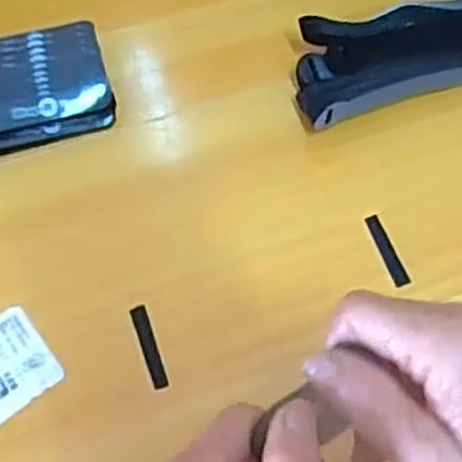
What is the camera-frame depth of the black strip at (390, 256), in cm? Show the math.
Edge pixels: (369, 216), (404, 286)
Physical size parallel to the image plane: about 5.2 cm
Size in pixels = sqrt((404 - 369)^2 + (286 - 216)^2) = 78 px
Focal length: about 790 px
Distance = focal length * physical size / size in pixels = 790 * 5.2 / 78 = 52.7 cm
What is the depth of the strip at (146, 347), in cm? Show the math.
Edge pixels: (136, 305), (162, 389)
Physical size parallel to the image plane: about 5.3 cm
Size in pixels = sqrt((162 - 136)^2 + (389 - 305)^2) = 88 px
Distance = focal length * physical size / size in pixels = 790 * 5.3 / 88 = 47.6 cm
